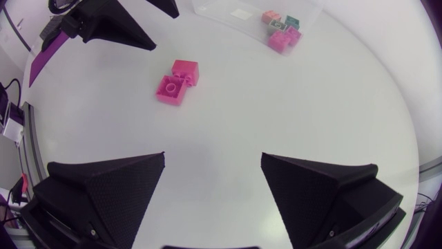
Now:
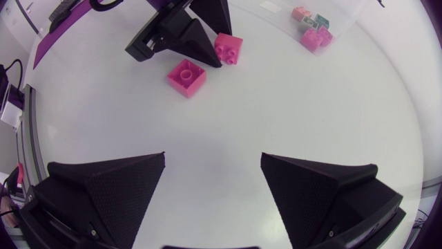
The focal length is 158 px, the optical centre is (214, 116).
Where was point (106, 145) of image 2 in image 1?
[108, 152]
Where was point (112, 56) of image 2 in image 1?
[106, 76]
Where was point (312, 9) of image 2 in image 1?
[284, 10]
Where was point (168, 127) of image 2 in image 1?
[157, 132]
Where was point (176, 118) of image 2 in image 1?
[163, 124]
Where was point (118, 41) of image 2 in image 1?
[109, 62]
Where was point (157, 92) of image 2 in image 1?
[146, 104]
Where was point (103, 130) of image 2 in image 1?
[104, 140]
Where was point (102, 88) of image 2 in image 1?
[100, 105]
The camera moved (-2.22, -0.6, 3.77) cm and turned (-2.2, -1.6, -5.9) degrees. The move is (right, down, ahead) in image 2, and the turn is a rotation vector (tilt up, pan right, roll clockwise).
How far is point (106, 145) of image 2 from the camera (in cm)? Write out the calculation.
In image 1: (108, 152)
Lens distortion: too large to triangulate
Estimated depth ≈ 15.9 cm
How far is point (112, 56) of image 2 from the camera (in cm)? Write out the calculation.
In image 1: (106, 76)
Lens distortion: too large to triangulate
Estimated depth ≈ 20.8 cm
